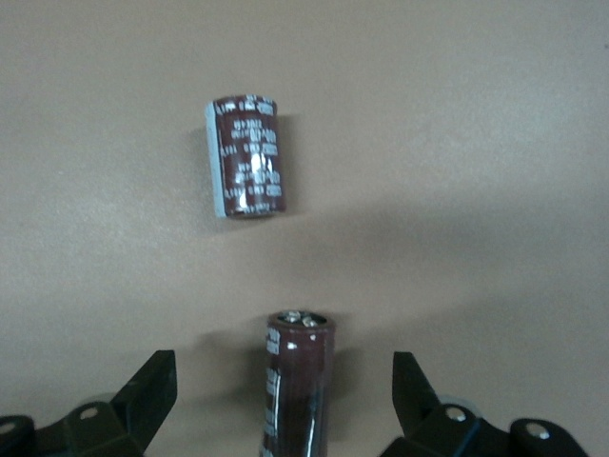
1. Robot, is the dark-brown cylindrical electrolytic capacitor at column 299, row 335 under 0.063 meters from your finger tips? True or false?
true
